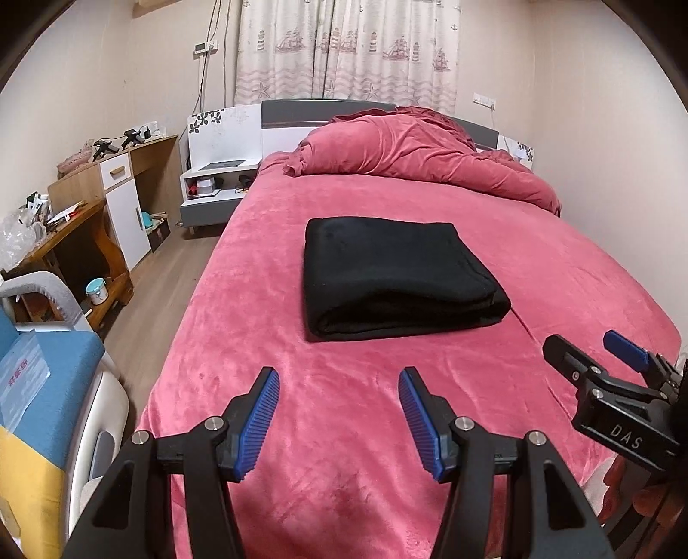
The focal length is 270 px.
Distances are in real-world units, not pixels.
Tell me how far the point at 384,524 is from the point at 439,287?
0.909 ft

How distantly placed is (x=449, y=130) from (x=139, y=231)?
2.155 meters

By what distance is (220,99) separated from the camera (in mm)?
1369

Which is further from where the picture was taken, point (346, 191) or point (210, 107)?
point (210, 107)

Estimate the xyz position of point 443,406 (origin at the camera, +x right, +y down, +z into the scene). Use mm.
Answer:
(38, 38, 86)

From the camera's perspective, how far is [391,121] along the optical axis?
113.3 cm

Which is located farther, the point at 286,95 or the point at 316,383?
the point at 286,95

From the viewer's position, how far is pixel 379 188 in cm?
93.5

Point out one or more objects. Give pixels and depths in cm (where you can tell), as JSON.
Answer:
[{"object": "folded black pants", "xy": [387, 280], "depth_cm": 31.8}, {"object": "blue-cushioned chair", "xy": [70, 391]}, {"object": "heaped pink duvet", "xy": [422, 159], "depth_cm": 106.9}]

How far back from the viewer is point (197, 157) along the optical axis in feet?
5.001

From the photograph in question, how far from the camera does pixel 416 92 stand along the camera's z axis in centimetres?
145.8

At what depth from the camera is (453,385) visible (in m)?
0.309

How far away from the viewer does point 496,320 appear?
1.238 feet

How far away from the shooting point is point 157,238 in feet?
4.880

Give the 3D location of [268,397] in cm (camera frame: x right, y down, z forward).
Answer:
(-2.9, 3.9, 10.2)

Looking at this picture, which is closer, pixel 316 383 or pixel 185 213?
pixel 316 383

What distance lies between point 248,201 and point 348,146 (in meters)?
0.524

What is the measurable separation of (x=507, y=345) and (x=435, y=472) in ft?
1.222
